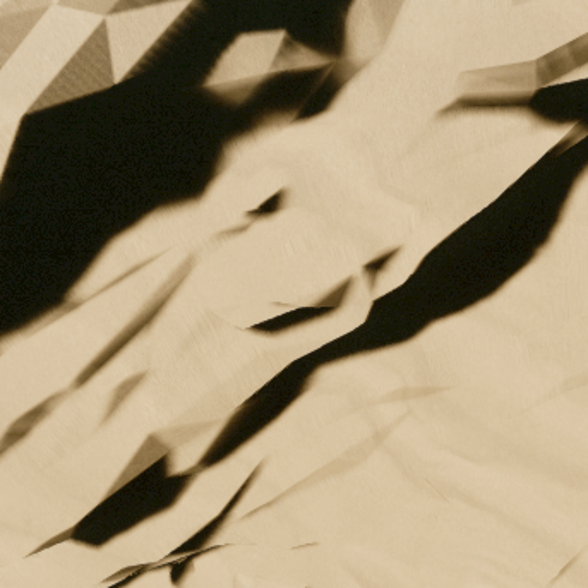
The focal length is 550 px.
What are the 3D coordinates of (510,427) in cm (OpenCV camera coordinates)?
(349, 216, 840)

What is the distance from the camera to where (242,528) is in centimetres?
909

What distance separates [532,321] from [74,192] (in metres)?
6.37

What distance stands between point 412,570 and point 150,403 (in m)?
5.02

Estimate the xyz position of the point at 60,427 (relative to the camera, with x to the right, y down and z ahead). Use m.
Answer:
(-2.86, 1.69, 7.12)

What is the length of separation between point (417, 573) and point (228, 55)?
7.91 metres

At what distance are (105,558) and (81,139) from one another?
652 cm

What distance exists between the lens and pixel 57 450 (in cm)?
729

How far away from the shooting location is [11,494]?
7.51m

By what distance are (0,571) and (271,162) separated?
9.20 m

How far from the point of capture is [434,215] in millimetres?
6092

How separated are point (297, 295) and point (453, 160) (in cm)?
234

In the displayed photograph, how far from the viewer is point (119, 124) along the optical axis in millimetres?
5749

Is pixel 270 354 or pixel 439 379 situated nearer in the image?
pixel 270 354

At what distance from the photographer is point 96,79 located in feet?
16.9

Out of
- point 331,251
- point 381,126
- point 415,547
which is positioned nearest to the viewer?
point 381,126

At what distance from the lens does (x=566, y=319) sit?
26.1 feet

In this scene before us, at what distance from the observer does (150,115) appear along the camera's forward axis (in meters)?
5.80

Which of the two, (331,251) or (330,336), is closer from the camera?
(331,251)

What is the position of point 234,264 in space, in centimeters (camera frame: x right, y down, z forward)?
(-68, -33, 667)

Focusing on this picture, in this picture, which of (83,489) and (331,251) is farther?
(83,489)

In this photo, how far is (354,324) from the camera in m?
7.01

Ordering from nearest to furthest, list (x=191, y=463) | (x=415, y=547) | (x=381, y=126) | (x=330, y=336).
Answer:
1. (x=381, y=126)
2. (x=330, y=336)
3. (x=191, y=463)
4. (x=415, y=547)
